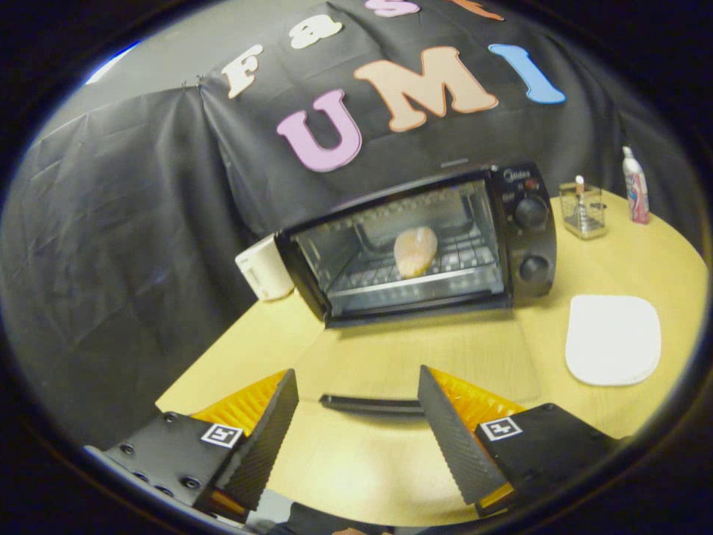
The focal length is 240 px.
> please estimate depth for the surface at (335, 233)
40.9 cm
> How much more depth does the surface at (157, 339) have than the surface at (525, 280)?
38.6 cm
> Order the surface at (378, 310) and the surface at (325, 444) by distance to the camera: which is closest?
the surface at (325, 444)
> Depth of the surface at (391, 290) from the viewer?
34.1 cm
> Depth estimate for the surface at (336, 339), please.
34.8 cm
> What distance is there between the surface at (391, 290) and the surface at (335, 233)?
15.1 cm
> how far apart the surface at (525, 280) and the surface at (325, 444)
29.8 cm
